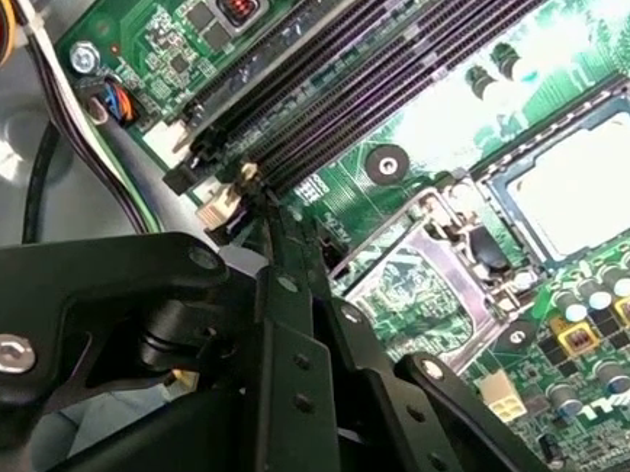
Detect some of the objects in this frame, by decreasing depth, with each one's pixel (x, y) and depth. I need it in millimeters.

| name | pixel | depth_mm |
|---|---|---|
| black cable | [51, 137] | 168 |
| black cable | [58, 114] | 150 |

